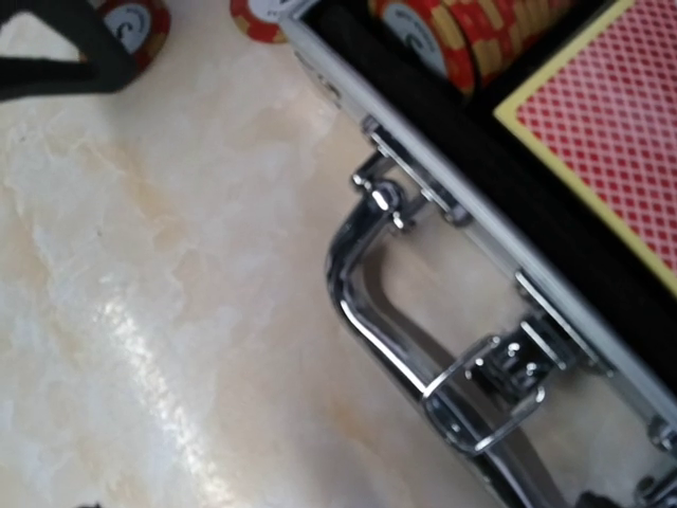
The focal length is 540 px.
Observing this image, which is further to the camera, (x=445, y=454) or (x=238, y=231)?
(x=238, y=231)

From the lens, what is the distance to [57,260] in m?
0.175

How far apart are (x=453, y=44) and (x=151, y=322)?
0.384ft

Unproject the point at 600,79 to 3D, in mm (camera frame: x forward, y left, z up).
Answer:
(119, -64, 42)

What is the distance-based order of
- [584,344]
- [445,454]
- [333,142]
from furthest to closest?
[333,142] > [445,454] > [584,344]

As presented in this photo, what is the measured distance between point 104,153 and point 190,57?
0.045 metres

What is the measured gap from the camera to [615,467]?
12.2cm

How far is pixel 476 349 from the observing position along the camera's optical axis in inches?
4.75

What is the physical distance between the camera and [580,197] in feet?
0.378

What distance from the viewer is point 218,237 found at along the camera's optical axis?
16.2cm

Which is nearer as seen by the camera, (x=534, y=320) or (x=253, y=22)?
(x=534, y=320)

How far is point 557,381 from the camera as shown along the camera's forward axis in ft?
0.427

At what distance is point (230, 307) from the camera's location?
0.156 meters

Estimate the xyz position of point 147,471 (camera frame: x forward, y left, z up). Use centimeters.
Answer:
(15.2, 5.6, -6.6)

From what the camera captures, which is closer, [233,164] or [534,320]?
[534,320]

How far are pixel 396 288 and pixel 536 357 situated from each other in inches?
1.80

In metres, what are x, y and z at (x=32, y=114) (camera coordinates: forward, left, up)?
(0.193, 0.119, 0.055)

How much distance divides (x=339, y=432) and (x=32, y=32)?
203 millimetres

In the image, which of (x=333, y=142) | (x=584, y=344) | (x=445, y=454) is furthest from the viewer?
(x=333, y=142)

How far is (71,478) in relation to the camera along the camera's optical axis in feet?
0.518

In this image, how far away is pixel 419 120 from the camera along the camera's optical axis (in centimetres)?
11.8

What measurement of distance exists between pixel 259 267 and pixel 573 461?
0.331 ft

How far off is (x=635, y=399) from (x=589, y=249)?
0.037 meters
